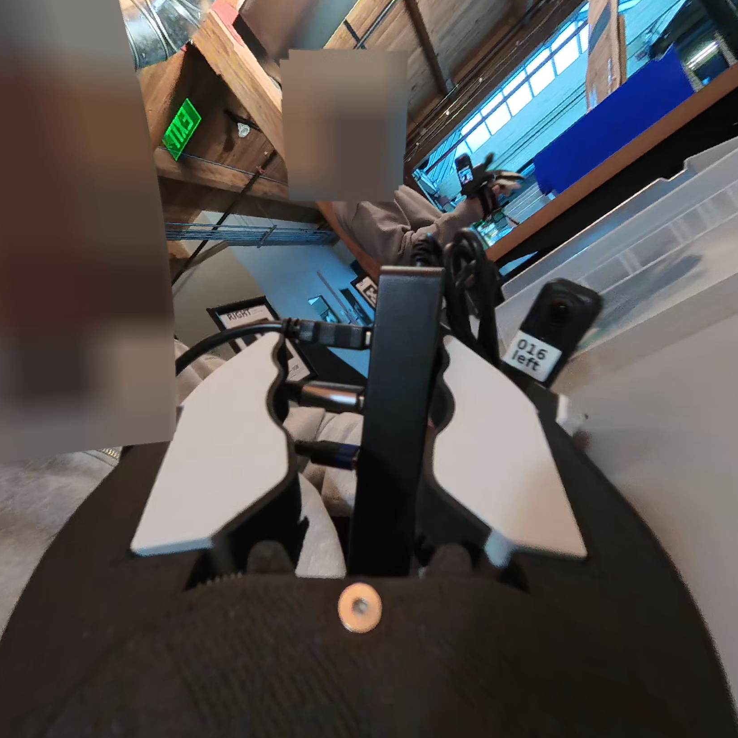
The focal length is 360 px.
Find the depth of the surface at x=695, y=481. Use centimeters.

19.4 cm

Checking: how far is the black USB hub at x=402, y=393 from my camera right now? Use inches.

4.7 in

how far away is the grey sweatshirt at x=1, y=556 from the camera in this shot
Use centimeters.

19.2 cm

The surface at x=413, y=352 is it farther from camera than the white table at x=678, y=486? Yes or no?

No

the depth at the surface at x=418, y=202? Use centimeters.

121.1 cm

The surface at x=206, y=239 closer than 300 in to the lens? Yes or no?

Yes

